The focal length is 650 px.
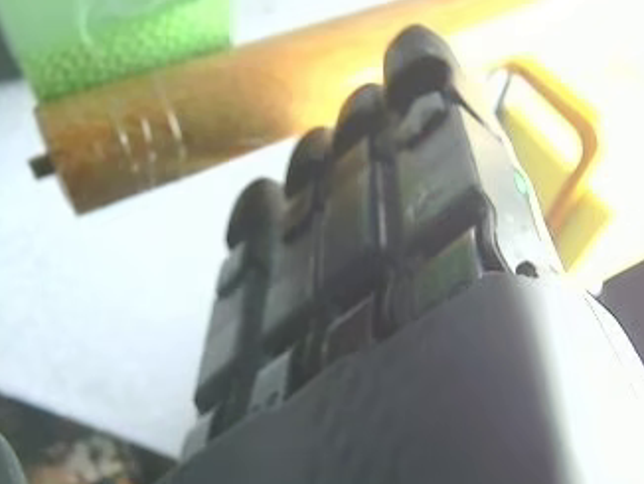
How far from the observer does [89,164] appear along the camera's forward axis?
148 millimetres

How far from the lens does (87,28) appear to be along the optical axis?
15.0 centimetres

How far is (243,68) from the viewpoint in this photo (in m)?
0.164

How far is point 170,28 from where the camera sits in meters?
0.158
